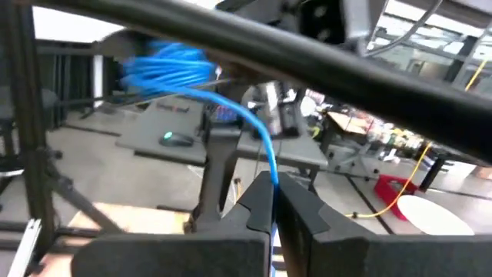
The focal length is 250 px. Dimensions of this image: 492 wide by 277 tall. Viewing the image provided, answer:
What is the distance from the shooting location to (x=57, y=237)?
2.066ft

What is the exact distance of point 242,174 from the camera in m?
2.551

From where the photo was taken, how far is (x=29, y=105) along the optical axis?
0.450 metres

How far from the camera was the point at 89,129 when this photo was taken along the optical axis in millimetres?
2626

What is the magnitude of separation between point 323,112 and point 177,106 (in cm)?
162.3

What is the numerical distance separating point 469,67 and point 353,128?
2736mm

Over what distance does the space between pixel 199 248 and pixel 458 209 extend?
3.797 meters

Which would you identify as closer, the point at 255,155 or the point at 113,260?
the point at 113,260

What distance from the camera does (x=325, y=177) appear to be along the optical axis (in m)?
2.933

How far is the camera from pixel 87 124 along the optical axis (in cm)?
270.1

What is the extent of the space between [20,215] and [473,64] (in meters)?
5.159

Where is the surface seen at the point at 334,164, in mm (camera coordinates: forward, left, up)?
(3265, -1107, -331)

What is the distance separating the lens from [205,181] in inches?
23.04

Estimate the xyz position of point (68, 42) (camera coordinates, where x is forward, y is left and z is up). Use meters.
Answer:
(2.216, 1.643, 0.869)

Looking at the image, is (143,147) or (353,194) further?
(353,194)

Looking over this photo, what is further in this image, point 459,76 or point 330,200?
point 459,76

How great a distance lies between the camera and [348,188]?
283.8 centimetres
